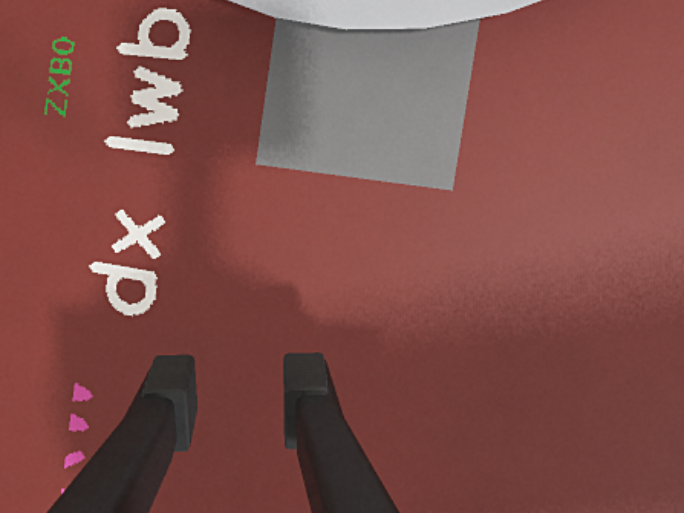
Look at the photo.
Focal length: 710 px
Could you estimate how far the point at (x=91, y=340) is from the camera? Roughly is fine. Answer in a sentence. -> The depth is 0.22 m.
In this photo, does the point at (x=54, y=342) lie less than 0.3 m from the point the shot was taken from? -> yep
The point at (x=625, y=207) or the point at (x=3, y=428), which one's closer? Answer in a sentence. -> The point at (x=625, y=207) is closer.
What's the camera's distance to the point at (x=101, y=417)? Roughly is fine. Answer in a sentence. -> It's about 0.22 m away.
For this image, determine the depth of the point at (x=29, y=169). Roughly is fine. Answer in a sentence. -> I'd say 0.22 m.
In this image, is the point at (x=178, y=175) over 0.1 m away from the camera? -> yep
Report the point-to-point distance between the point at (x=3, y=428) and the point at (x=101, y=417). Roughly is fine. Answer in a sentence. -> I get 0.04 m.
